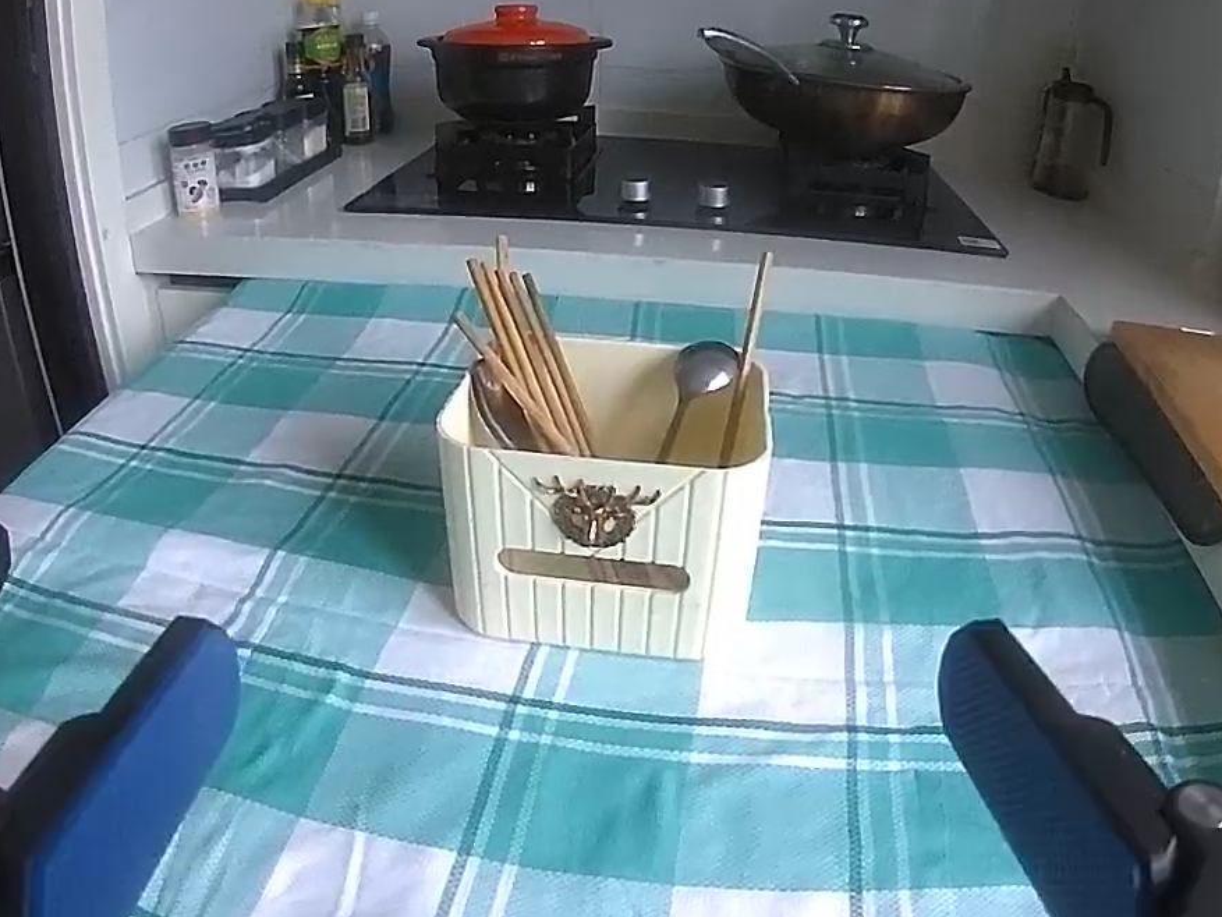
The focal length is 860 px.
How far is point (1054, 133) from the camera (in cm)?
112.2
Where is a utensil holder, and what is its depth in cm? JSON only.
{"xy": [602, 552], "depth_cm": 41.6}
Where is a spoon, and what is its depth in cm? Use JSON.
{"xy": [704, 370], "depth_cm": 48.3}
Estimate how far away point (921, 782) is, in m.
0.36
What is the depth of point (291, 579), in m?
0.49
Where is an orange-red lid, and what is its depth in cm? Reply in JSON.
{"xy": [517, 24], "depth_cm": 102.9}
